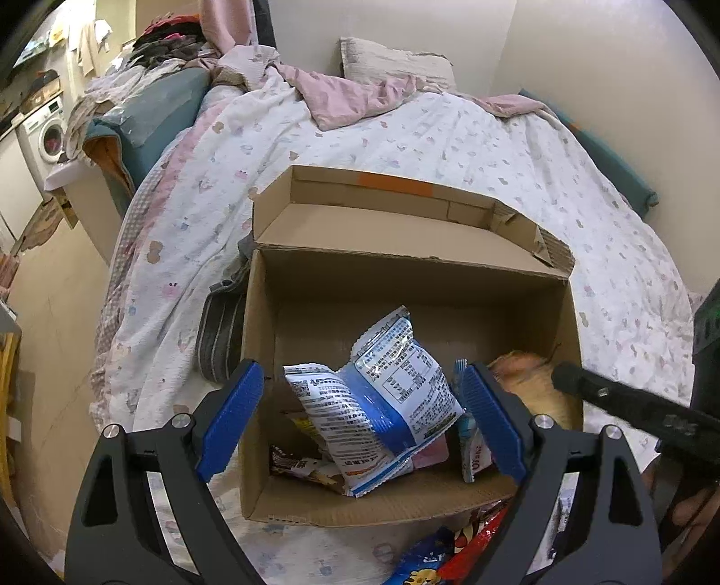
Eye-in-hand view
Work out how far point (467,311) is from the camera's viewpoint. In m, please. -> about 0.296 m
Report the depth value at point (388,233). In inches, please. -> about 9.3 in
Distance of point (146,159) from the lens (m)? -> about 0.279 m
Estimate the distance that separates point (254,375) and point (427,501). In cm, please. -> about 15.9 cm
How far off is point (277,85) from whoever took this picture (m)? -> about 0.555 m
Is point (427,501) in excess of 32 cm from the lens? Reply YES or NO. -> NO
